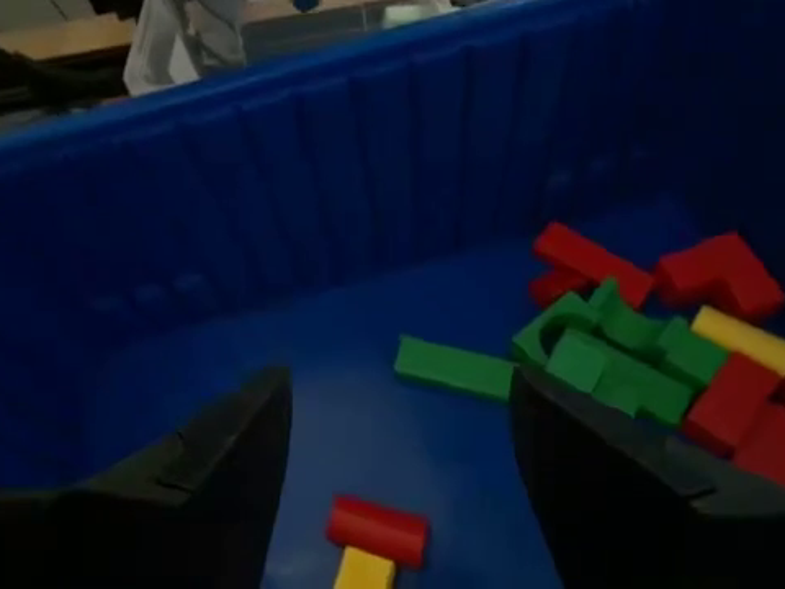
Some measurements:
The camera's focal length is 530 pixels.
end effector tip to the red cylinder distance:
239 mm.
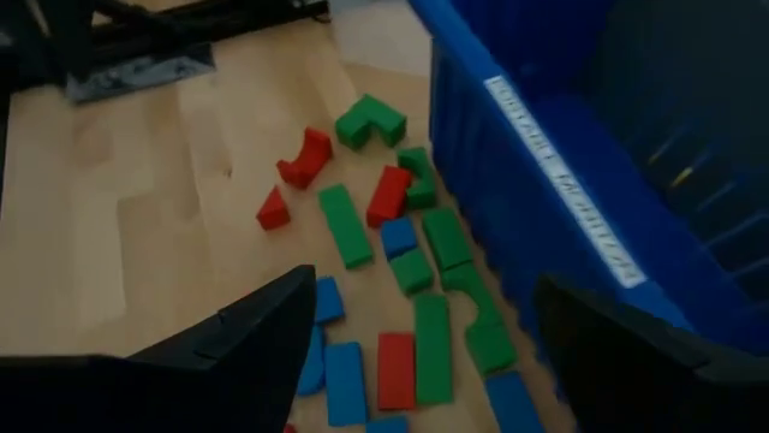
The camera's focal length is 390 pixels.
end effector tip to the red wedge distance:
306 mm.
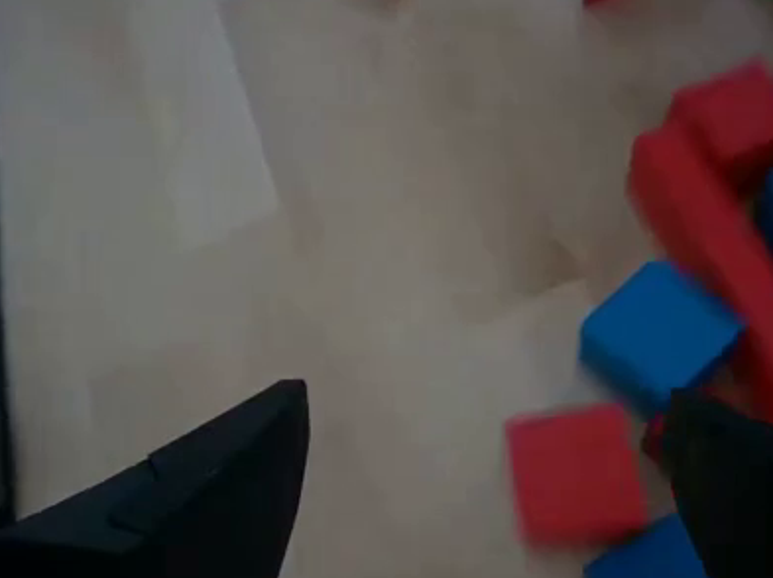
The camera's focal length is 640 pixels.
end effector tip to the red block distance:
57 mm.
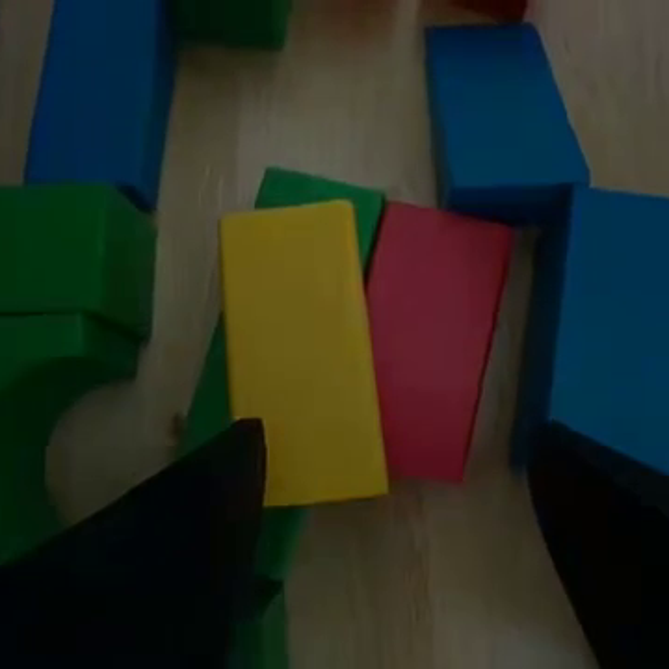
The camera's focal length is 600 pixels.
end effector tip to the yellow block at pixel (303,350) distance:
28 mm.
